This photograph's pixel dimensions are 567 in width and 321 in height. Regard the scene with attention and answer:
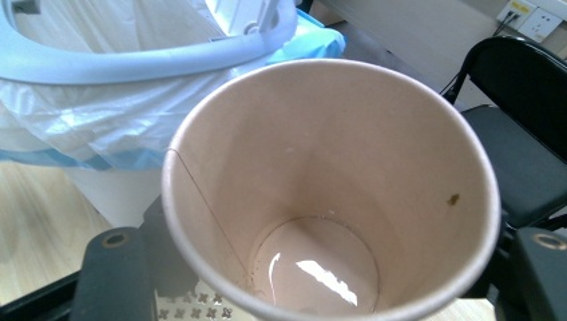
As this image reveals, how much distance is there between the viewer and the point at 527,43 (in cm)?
58.8

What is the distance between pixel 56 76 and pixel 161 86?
0.05 meters

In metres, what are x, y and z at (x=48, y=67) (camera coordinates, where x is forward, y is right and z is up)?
(0.135, -0.109, 0.043)

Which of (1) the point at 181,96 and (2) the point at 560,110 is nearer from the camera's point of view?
(1) the point at 181,96

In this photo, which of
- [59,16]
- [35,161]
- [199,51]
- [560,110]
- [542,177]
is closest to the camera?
[199,51]

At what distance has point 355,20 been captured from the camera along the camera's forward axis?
1.61 m

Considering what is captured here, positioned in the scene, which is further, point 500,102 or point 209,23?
point 500,102

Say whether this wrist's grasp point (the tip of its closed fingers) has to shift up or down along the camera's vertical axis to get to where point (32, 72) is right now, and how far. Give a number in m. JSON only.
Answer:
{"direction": "up", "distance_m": 0.047}

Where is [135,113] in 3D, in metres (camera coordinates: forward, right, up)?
(0.158, -0.080, 0.026)

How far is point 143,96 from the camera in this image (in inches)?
6.09

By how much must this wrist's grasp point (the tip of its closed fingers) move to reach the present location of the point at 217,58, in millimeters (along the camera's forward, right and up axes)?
(50, -46, 64)

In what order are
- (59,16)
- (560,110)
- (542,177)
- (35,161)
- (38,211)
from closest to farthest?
(35,161) < (59,16) < (38,211) < (560,110) < (542,177)

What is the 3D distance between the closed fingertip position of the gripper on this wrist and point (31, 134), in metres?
0.16

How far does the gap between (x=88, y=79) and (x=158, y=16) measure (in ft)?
0.63

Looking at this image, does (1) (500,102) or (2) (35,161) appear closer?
(2) (35,161)

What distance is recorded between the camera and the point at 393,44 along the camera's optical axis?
1.50 metres

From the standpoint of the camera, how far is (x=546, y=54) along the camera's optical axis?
565 millimetres

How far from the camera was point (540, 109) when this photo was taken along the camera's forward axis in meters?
0.64

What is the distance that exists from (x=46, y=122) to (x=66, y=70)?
0.03 metres

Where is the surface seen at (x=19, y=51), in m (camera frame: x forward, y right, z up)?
(0.135, -0.123, 0.051)

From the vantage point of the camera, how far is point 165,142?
0.17 metres

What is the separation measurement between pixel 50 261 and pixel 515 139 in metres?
1.21

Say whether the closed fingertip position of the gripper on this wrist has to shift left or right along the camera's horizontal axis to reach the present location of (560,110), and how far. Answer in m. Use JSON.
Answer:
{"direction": "right", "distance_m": 0.563}

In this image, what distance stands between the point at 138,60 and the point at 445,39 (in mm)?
1482

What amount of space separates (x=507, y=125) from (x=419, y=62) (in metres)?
0.59

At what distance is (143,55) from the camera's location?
147 millimetres

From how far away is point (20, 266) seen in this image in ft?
0.98
